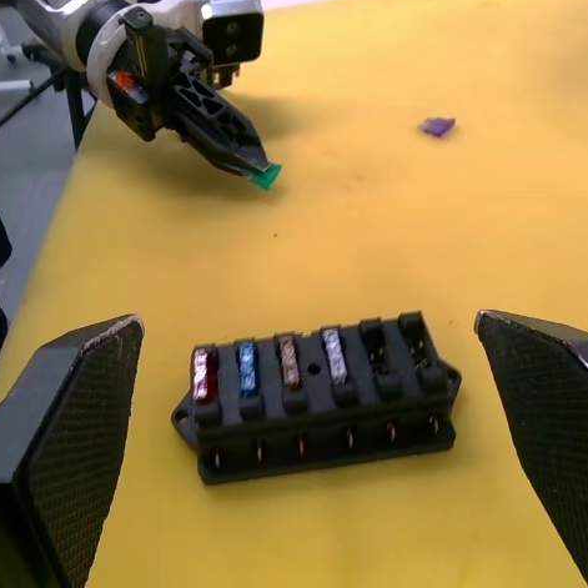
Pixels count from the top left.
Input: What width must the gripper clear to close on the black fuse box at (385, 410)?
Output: 4.6 cm
